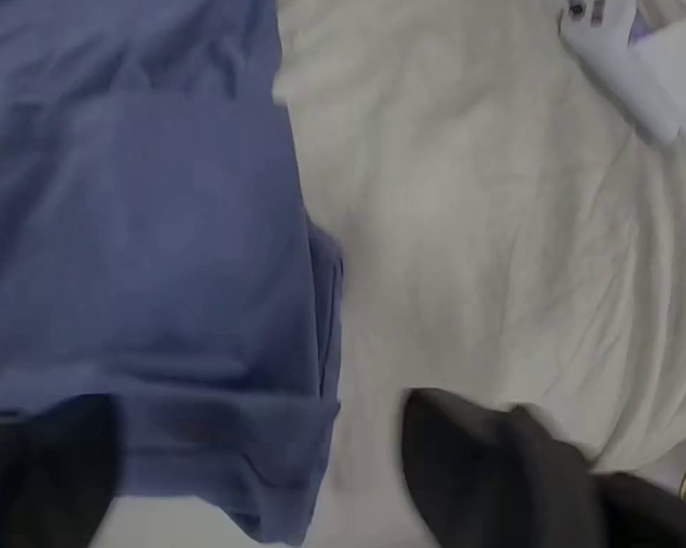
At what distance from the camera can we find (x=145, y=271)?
6.90 inches

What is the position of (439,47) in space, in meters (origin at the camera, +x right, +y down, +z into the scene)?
(0.069, -0.144, 0.238)

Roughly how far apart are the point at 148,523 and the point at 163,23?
0.286 m

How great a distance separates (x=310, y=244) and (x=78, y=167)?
0.423 feet

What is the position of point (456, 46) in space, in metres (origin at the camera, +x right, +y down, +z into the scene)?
(0.082, -0.146, 0.240)

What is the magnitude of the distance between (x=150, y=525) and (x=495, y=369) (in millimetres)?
159

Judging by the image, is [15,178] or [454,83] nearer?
[15,178]

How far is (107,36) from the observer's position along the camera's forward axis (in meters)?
0.215

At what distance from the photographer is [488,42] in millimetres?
245

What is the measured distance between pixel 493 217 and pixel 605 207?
0.076 m

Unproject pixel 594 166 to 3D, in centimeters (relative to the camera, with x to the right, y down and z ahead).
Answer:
(15.3, -5.7, 21.3)

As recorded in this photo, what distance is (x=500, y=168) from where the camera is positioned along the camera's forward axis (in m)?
0.206

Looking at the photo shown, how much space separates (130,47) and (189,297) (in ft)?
0.552

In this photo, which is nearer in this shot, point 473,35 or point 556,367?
point 556,367

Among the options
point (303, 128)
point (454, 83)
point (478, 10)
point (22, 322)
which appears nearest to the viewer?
point (22, 322)

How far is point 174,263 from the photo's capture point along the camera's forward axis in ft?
0.586

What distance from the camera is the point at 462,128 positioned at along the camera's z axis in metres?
0.213

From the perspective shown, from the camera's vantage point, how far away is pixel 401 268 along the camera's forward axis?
18.3cm

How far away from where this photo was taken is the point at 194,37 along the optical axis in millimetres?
216

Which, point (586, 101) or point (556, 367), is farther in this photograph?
point (586, 101)

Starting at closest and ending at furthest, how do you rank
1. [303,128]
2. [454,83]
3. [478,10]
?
[303,128]
[454,83]
[478,10]

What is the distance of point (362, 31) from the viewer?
23.9 centimetres

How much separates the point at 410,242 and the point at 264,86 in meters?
0.120
